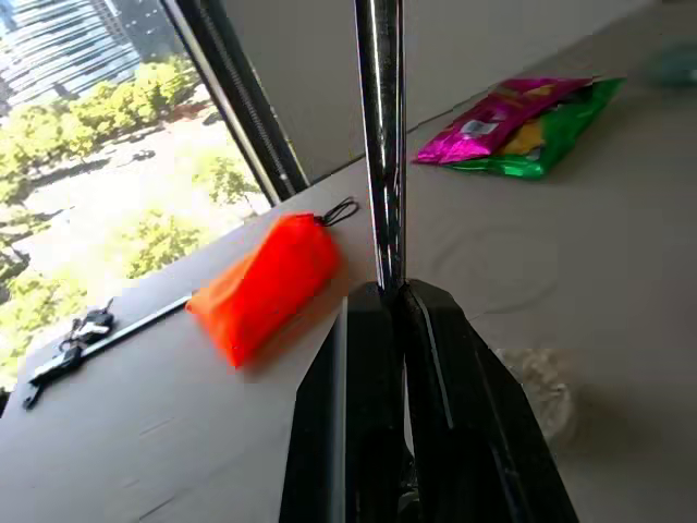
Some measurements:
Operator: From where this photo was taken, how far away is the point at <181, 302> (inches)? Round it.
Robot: I'd estimate 22 in.
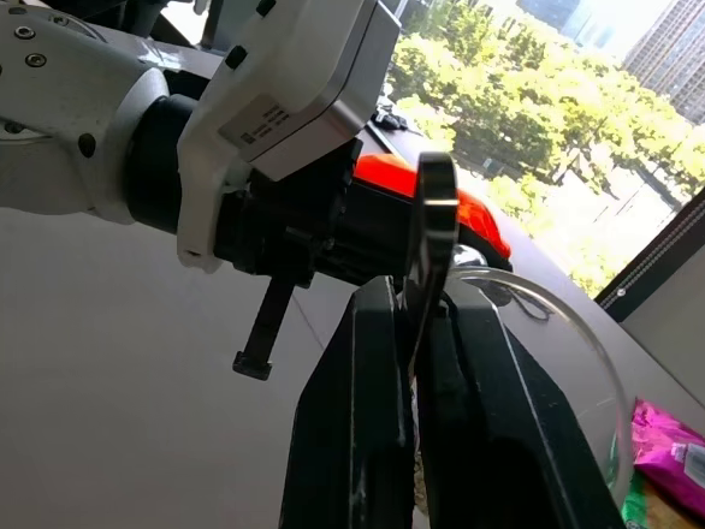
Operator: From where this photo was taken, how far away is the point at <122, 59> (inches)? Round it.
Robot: I'd estimate 6 in.
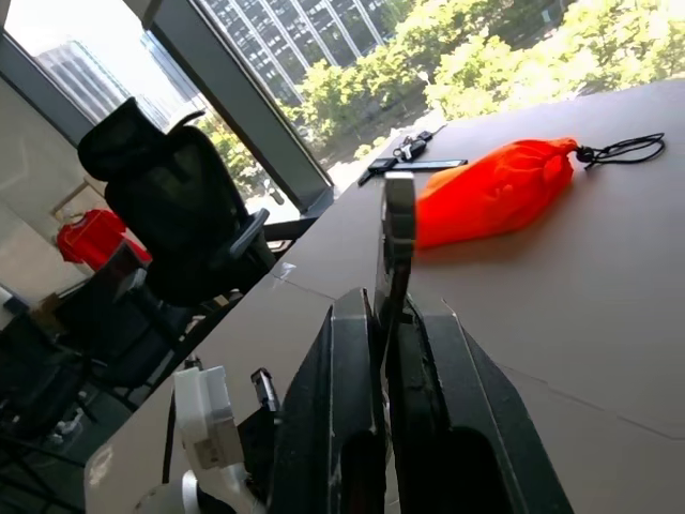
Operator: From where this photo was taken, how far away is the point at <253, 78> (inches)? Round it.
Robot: I'd estimate 42 in.
